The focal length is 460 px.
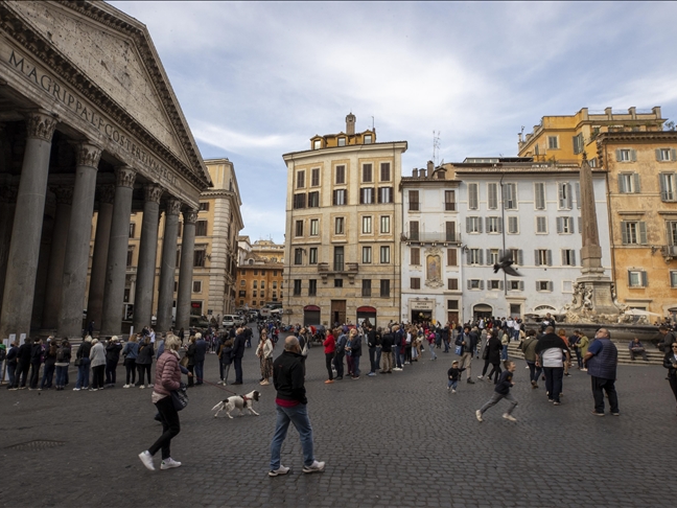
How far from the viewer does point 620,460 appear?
19.3 feet

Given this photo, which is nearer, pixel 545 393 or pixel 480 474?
pixel 480 474

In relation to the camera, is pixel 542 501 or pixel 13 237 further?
pixel 13 237

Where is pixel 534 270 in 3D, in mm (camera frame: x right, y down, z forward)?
(15210, 1271, 37368)

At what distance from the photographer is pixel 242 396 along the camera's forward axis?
327 inches

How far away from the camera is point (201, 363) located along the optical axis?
480 inches

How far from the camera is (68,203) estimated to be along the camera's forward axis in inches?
876

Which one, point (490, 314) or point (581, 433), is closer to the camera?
point (581, 433)

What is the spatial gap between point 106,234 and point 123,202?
4.50m

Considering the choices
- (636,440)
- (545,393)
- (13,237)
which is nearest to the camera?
(636,440)

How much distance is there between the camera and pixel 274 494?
14.5 ft

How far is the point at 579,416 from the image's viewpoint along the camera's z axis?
27.7ft

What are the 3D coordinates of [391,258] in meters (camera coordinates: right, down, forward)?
(4.28, 0.39, 38.69)

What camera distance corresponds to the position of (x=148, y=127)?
21.5 meters

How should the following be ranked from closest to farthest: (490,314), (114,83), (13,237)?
(13,237) → (114,83) → (490,314)

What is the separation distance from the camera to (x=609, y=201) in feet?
126

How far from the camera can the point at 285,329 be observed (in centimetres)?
3805

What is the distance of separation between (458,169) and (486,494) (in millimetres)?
36860

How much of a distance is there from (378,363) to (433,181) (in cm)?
2637

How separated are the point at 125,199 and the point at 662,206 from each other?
39246mm

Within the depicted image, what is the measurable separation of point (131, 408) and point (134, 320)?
13.7 m

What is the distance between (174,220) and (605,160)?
3379 centimetres

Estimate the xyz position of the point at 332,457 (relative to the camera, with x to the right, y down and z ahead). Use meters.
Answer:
(-0.08, 2.49, 5.66)
